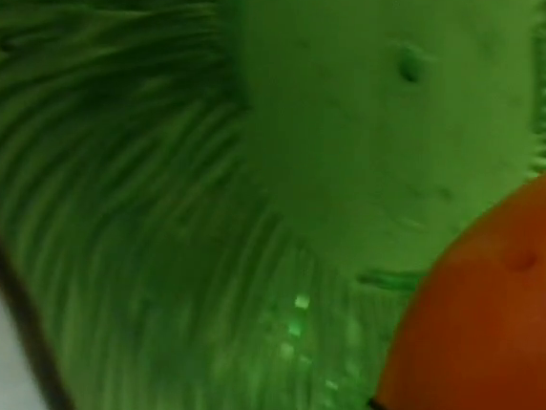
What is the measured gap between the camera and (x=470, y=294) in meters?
0.102

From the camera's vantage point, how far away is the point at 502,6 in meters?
0.227

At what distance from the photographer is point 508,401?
0.309ft

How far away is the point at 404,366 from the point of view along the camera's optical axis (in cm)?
10.8

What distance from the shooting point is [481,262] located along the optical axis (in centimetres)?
10.3

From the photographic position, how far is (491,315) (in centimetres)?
9.8

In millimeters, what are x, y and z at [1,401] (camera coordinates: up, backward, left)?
(-31, -134, 43)

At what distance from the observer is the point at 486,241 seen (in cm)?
10.6

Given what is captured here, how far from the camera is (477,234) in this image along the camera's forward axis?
0.109 m

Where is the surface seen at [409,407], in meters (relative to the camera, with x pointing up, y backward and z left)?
(-0.025, -0.104, -0.017)

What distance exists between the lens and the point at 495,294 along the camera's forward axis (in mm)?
99
